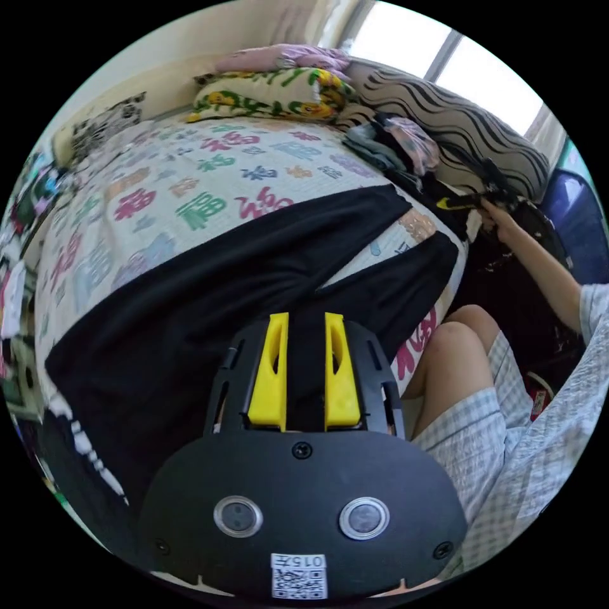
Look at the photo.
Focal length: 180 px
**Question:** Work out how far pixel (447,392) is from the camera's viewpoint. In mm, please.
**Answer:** 270 mm

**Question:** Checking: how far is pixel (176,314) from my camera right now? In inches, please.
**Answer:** 9.5 in

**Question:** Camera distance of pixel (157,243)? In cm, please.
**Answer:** 28.9 cm

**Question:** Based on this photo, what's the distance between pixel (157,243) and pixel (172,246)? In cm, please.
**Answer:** 4.9 cm

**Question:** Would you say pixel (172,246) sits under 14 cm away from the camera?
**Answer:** No

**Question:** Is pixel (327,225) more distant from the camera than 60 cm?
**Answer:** No

